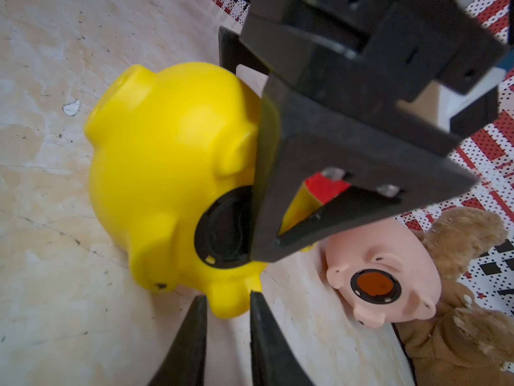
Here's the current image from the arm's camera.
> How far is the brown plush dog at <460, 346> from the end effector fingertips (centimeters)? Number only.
32.6
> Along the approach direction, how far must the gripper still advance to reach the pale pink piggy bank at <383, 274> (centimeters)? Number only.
9.9
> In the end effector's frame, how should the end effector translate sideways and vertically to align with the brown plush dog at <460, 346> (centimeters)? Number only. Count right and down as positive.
[26.5, 17.0]
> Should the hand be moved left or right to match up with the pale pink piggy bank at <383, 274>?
right
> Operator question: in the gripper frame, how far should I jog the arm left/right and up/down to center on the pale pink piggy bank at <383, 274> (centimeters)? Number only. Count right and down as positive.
[15.9, 8.2]
